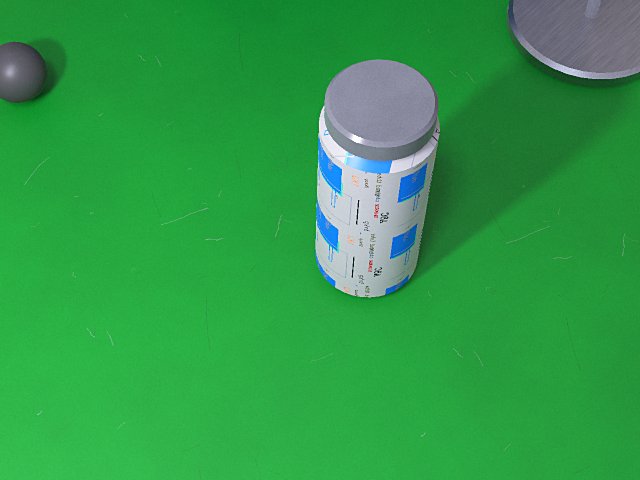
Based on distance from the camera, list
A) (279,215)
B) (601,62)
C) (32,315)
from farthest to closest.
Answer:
1. (601,62)
2. (279,215)
3. (32,315)

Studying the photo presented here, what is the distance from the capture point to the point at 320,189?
1.984ft

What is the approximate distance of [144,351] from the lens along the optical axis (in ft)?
2.12

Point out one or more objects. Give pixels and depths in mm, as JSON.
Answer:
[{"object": "jar", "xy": [374, 175], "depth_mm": 558}]

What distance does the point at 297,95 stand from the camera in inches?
29.59

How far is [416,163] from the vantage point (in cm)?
56.0

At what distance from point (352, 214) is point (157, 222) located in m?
0.16

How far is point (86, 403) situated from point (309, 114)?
245 millimetres

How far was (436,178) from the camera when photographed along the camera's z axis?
716 mm

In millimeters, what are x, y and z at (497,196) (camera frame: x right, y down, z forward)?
(113, -28, 709)

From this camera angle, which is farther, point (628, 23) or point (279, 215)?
point (628, 23)

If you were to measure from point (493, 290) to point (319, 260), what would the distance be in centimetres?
10.7

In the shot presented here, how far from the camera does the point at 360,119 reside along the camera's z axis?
0.55 metres

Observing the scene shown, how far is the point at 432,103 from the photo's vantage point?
55.6 centimetres

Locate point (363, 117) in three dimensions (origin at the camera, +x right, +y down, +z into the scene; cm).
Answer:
(2.2, -6.1, 55.0)

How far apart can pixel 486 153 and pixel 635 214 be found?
0.10 m

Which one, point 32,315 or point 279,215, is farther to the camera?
point 279,215

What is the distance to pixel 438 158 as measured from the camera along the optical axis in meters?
0.72
